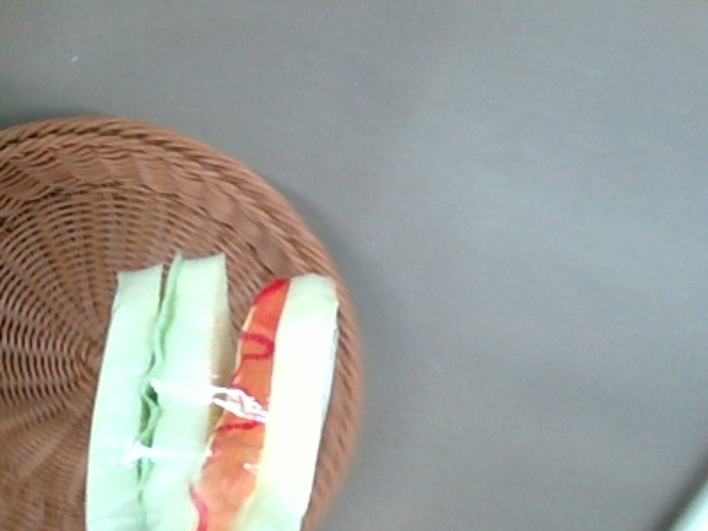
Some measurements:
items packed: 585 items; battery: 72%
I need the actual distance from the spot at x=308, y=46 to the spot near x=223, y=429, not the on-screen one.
I'd say 11.6 in.

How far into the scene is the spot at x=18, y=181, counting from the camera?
Its depth is about 14.4 in.

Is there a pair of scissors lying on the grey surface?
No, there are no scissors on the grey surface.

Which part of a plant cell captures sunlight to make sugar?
The chloroplast

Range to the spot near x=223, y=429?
Close to 5.8 in.

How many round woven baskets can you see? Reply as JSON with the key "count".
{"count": 1}

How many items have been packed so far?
585 items

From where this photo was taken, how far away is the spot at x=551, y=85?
It's roughly 16.2 in from the lens.

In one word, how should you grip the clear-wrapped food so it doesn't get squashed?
Gently

